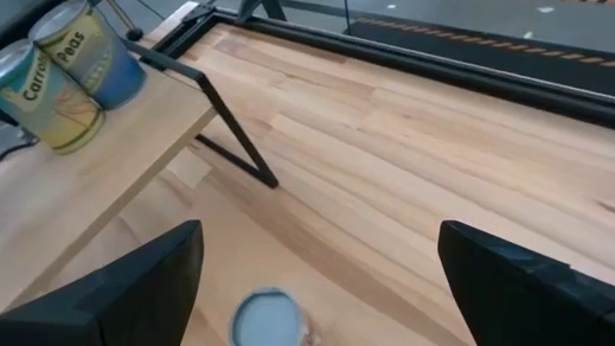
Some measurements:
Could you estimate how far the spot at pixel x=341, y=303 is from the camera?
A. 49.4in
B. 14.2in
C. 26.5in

B.

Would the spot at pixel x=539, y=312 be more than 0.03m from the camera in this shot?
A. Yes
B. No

A.

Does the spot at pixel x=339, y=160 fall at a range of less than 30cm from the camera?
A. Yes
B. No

B.

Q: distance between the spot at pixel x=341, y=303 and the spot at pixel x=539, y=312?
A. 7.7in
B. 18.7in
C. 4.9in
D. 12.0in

D.

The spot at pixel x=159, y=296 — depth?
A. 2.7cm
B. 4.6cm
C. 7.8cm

C.

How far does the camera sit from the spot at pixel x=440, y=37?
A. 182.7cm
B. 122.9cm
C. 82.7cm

A.

